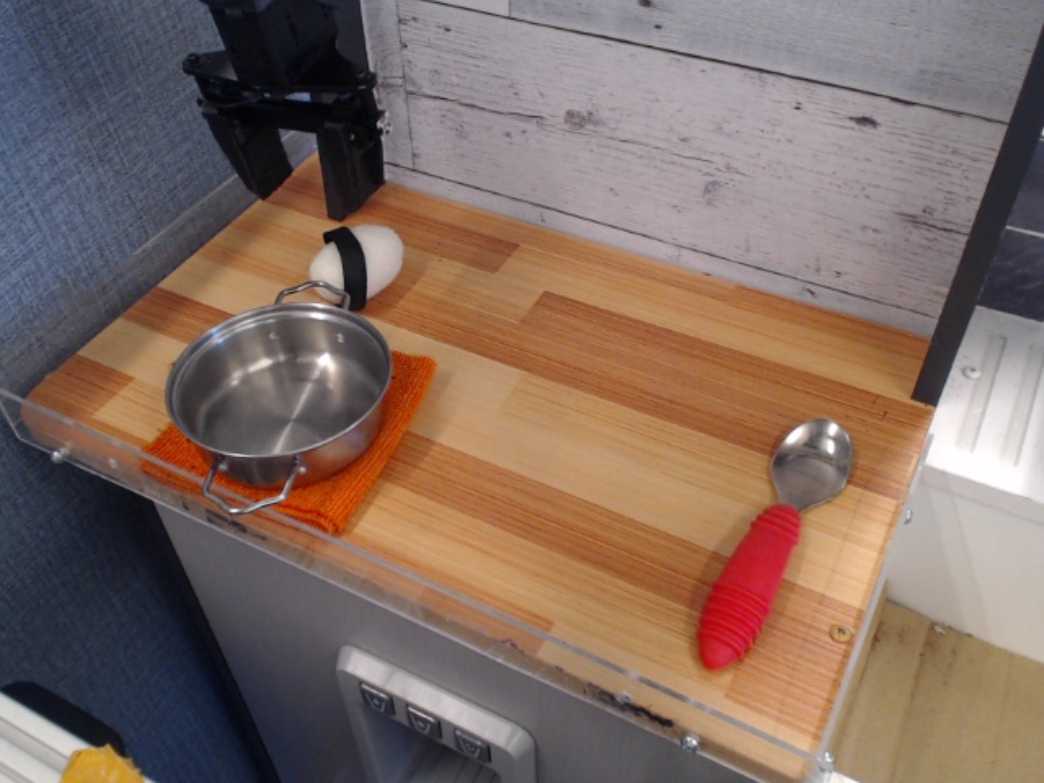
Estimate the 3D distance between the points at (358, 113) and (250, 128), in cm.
6.7
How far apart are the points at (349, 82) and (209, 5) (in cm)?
6.3
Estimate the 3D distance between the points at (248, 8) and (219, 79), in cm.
5.0
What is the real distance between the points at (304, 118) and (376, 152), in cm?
3.7
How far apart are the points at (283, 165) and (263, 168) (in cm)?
1.6
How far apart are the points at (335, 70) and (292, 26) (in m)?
0.025
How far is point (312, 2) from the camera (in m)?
0.434
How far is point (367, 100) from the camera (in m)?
0.430
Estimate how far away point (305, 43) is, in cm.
43.6
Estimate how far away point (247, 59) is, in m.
0.428
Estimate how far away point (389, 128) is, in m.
0.445
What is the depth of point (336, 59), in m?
0.440
